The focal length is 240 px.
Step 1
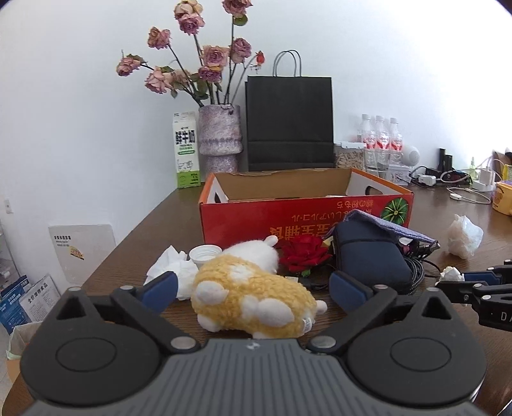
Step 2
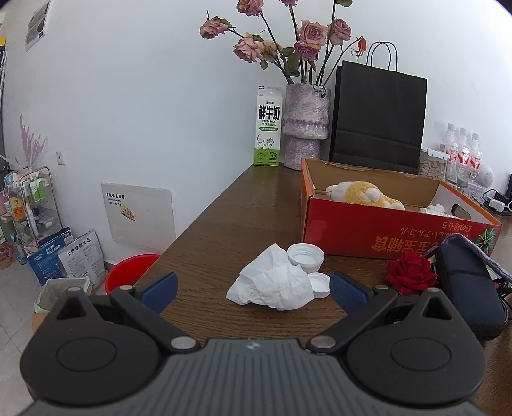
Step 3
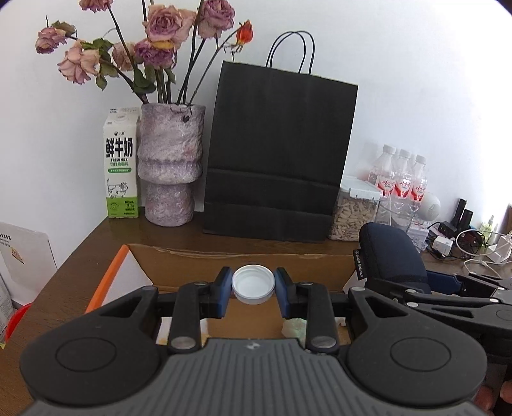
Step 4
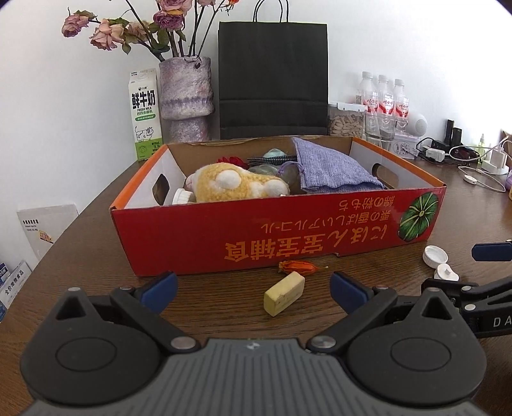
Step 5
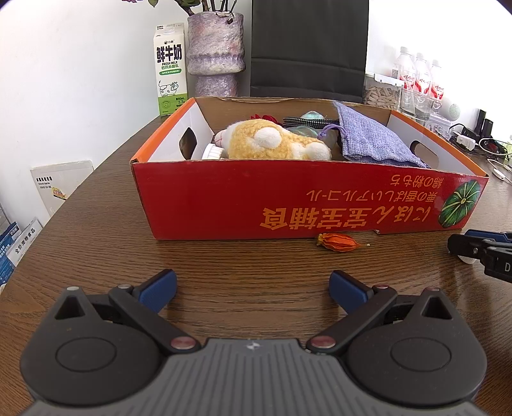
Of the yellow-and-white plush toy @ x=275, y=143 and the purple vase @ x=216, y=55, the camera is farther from the purple vase.
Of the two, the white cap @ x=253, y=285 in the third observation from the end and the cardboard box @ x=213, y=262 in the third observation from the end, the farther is the cardboard box.
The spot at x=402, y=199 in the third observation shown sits fifty-four centimetres from the camera.
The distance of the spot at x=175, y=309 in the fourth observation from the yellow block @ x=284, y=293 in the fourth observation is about nine centimetres.
